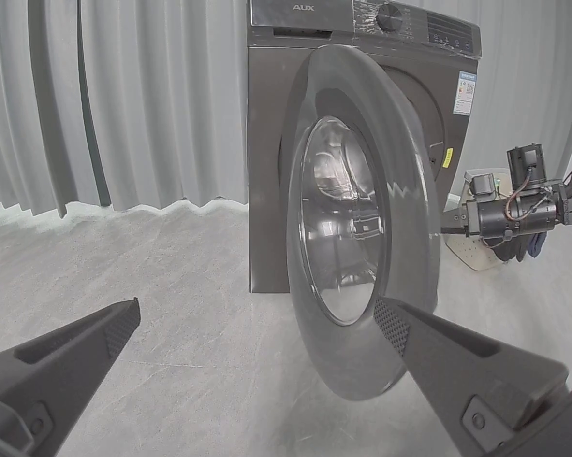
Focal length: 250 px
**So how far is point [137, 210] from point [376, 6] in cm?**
The Euclidean distance from point [137, 210] to point [376, 6] measures 130.5 centimeters.

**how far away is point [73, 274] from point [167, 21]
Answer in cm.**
Measured point to point, point [167, 21] and point [73, 274] are 107.5 centimeters apart.

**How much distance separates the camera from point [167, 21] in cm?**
The estimated depth of point [167, 21] from the camera is 70.6 centimeters.

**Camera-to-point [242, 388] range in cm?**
From the lens, point [242, 388] is about 58.0 centimeters away.

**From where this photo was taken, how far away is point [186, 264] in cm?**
The camera depth at point [186, 264] is 91.2 centimeters.

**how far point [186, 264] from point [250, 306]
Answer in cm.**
The distance from point [186, 264] to point [250, 306] is 30.5 centimeters.

